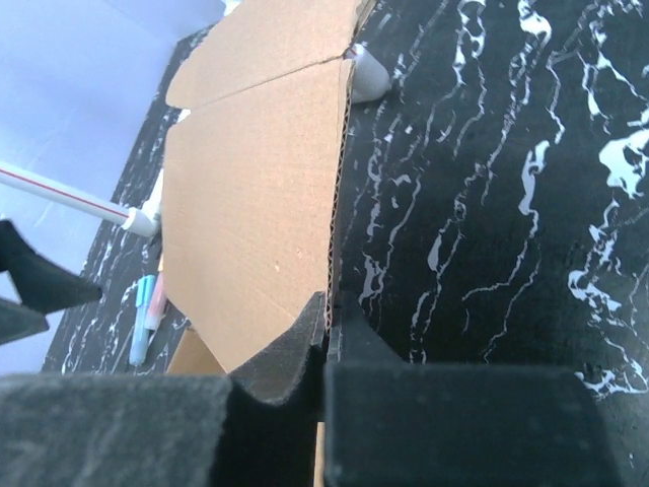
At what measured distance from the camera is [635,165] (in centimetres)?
23.8

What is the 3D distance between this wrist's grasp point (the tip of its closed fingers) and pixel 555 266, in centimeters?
16.9

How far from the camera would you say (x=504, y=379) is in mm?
33

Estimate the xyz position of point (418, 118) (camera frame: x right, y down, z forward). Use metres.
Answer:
(0.081, -0.107, 0.372)

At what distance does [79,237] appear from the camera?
2.906ft

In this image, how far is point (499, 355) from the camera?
0.258 m

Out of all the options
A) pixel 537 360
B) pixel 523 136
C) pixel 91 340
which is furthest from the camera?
pixel 91 340

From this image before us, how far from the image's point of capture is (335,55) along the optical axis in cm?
15.5

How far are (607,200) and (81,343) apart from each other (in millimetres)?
766

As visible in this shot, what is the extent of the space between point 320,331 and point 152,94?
3.205 feet

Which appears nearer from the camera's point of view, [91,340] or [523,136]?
[523,136]

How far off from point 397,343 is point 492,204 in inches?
4.66

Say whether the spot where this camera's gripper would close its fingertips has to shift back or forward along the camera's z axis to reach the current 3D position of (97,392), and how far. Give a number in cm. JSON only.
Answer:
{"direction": "back", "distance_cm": 11.6}

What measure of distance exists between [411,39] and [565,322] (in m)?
0.302

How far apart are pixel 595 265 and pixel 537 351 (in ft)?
0.192

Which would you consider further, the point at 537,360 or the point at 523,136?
the point at 523,136

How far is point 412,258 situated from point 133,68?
2.735 ft

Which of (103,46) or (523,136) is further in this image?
(103,46)

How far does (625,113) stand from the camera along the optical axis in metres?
0.251

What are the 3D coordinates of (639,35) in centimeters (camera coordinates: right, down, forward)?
(19.8, -13.1, 26.1)

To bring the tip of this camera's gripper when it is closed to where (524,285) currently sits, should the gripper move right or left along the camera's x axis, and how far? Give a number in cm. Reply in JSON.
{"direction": "right", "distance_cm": 12.0}

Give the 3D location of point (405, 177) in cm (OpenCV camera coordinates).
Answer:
(6.7, -5.5, 36.0)

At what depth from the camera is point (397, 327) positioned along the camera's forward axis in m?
0.316

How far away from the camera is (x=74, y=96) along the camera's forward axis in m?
0.863

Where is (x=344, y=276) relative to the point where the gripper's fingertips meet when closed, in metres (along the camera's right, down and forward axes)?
(0.014, 0.009, 0.221)

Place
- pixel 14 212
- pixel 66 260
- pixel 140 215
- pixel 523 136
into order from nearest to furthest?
pixel 523 136 → pixel 140 215 → pixel 14 212 → pixel 66 260

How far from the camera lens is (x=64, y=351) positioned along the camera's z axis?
2.542ft
